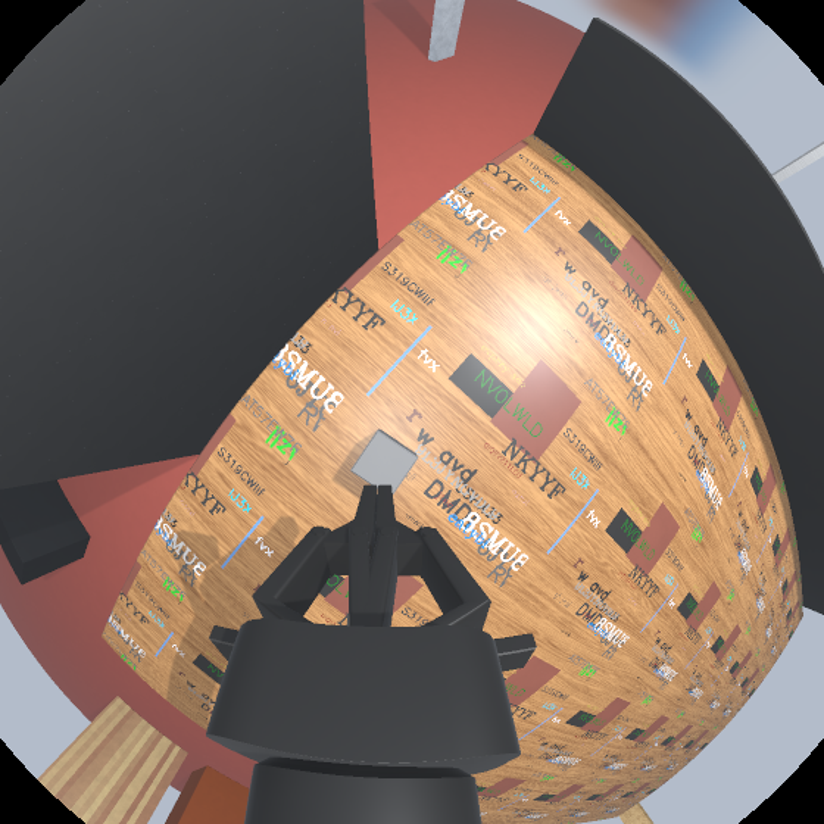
- If I wanted my jaws lined up with the surface at x=480, y=481, how far would I slide sideways, in m? A rough figure will do. Tell me briefly.
- Roughly 0.09 m right for the surface at x=480, y=481.
- distance gripper fingertips→the cube, in m? A rough figure will do. Tell me briefly.
- About 0.12 m straight-line.
- In the wrist image, what vertical offset does the surface at x=615, y=270 have from the end effector's pointing axis, in m? A rough figure will do. Tell me briefly.
- 0.14 m up in the wrist view.
